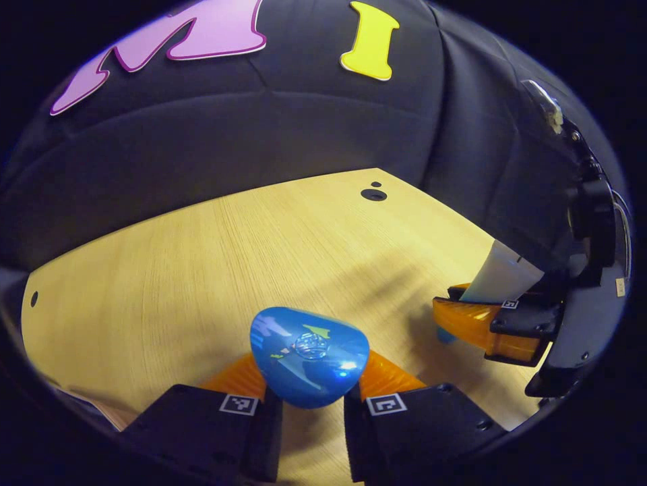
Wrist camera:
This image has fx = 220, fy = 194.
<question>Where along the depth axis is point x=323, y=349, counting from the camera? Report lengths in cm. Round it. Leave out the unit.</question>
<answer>8</answer>
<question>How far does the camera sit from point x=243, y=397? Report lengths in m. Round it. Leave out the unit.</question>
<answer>0.06</answer>
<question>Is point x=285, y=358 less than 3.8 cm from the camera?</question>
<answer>no</answer>
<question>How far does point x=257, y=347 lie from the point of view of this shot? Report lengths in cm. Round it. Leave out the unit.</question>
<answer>9</answer>
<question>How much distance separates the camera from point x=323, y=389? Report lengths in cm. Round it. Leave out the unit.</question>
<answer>7</answer>
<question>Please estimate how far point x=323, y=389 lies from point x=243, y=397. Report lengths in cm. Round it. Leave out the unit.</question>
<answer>3</answer>
